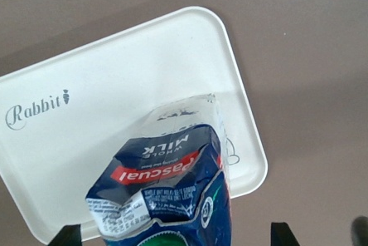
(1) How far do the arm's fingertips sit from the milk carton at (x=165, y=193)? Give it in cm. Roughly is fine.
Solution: 3
